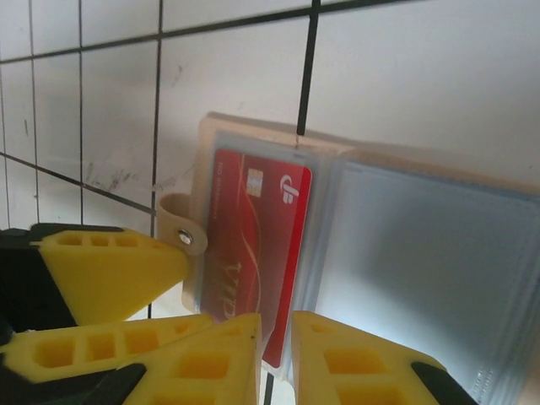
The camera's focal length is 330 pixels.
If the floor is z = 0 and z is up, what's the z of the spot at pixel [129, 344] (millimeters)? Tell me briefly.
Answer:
Its height is 63 mm.
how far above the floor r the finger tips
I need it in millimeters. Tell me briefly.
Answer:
I'd estimate 42 mm.
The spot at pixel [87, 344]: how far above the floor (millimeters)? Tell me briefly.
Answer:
It's 73 mm up.
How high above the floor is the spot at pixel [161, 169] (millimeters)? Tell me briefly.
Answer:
Its height is 0 mm.
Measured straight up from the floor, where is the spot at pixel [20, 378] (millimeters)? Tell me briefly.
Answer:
It's 91 mm up.
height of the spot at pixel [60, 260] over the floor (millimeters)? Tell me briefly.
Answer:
It's 61 mm up.
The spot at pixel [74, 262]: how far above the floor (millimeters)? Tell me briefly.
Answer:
It's 56 mm up.
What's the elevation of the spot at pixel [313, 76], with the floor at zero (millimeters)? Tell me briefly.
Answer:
It's 0 mm up.
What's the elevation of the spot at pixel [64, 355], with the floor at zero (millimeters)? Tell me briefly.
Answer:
Its height is 78 mm.
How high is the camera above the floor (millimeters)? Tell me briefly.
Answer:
The camera is at 113 mm.
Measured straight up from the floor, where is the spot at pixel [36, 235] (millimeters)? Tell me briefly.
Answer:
It's 64 mm up.
